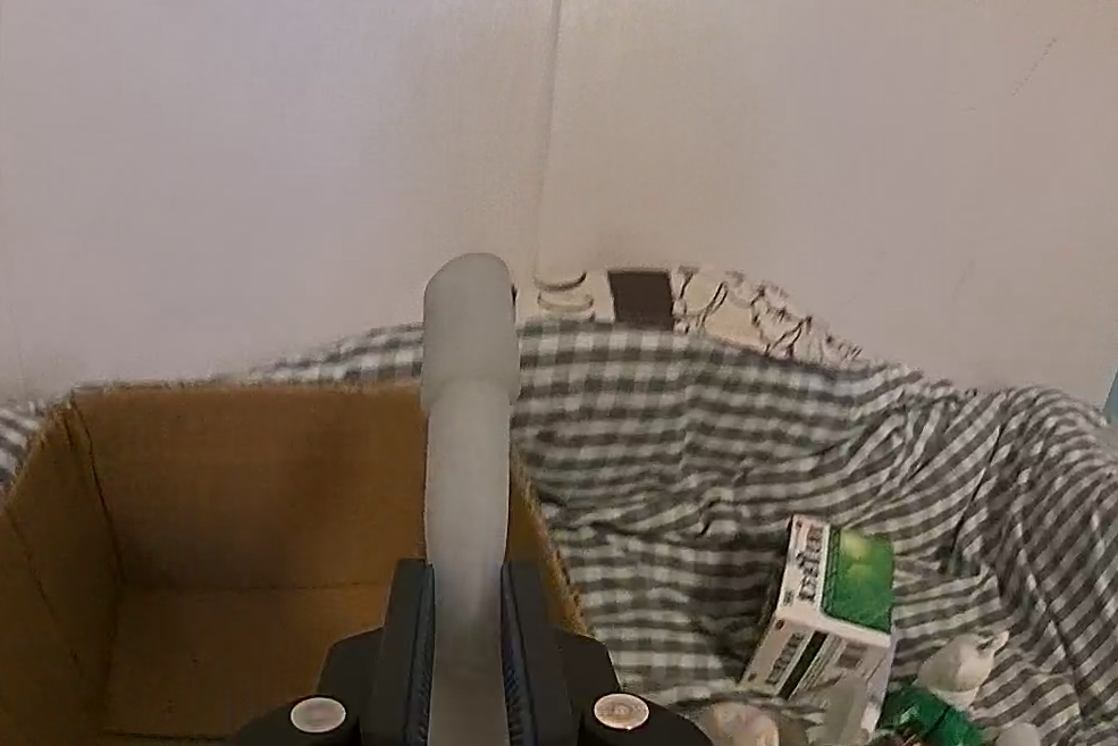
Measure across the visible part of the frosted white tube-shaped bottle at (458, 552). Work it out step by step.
Real span ≈ 1.4 cm
Endpoints: (424, 552), (505, 553)
Apparent span = √((505 − 424)² + (553 − 552)²) = 81 px
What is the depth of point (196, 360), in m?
0.485
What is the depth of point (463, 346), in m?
0.144
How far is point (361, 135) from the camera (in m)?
0.422
